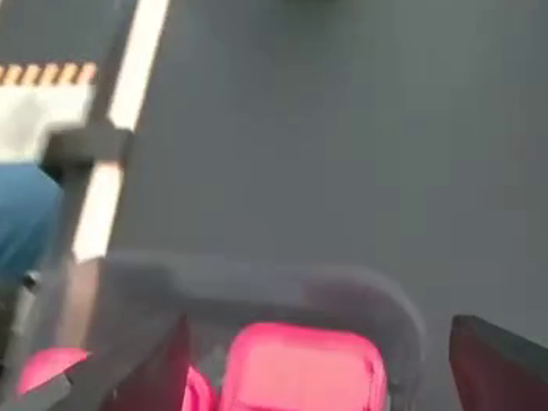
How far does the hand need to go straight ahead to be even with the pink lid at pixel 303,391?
About 0.030 meters.
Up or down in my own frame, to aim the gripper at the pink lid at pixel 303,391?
Down.
